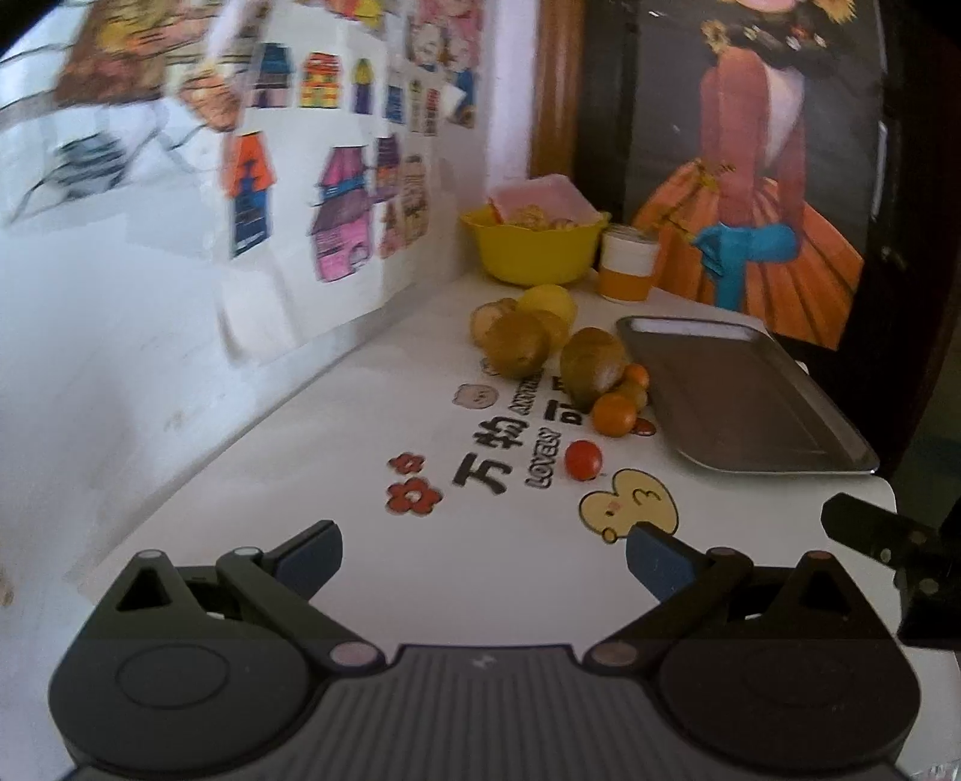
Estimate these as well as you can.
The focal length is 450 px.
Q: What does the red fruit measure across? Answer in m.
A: My estimate is 0.023 m.
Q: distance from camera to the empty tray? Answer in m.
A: I'd say 0.375 m.
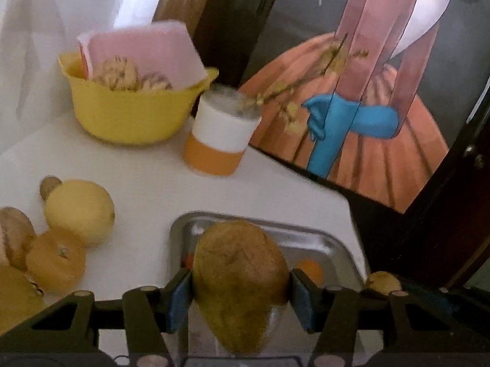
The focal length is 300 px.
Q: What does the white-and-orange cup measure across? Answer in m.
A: My estimate is 0.077 m.
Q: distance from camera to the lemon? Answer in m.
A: I'd say 0.207 m.
